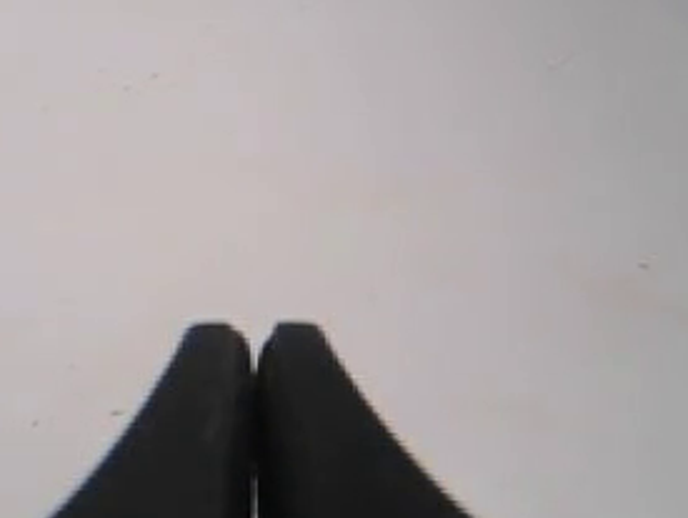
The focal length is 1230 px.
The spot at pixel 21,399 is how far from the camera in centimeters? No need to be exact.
37 cm.
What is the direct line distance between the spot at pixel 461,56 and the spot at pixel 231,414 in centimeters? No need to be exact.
43 cm.
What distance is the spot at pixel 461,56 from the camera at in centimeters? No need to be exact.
51 cm.
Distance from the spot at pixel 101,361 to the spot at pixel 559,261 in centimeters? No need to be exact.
15 cm.
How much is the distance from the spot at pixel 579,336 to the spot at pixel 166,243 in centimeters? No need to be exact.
14 cm.
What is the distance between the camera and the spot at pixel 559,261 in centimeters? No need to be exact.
42 cm.
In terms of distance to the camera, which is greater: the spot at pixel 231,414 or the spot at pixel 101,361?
The spot at pixel 101,361.
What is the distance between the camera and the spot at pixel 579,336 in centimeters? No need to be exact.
39 cm.
